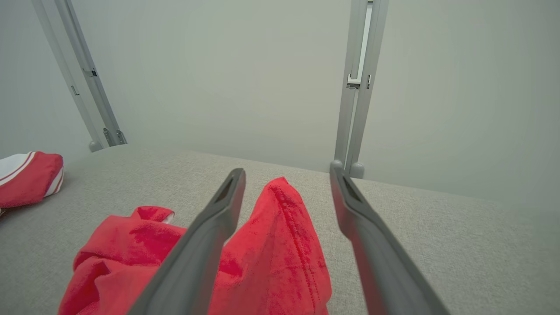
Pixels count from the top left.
- Depth to the spot at (x=380, y=58), please.
(A) 26.1 cm
(B) 53.3 cm
- B
- Is the spot at (x=179, y=103) or the spot at (x=428, y=127) the nearer one?
(A) the spot at (x=428, y=127)
(B) the spot at (x=179, y=103)
- A
- I'd like to know the distance between the spot at (x=380, y=58) and the spot at (x=338, y=152).
(A) 16.1 cm
(B) 28.6 cm
- B
- Which one is more in the foreground, the spot at (x=439, y=289) or the spot at (x=191, y=72)?
(A) the spot at (x=191, y=72)
(B) the spot at (x=439, y=289)
- B
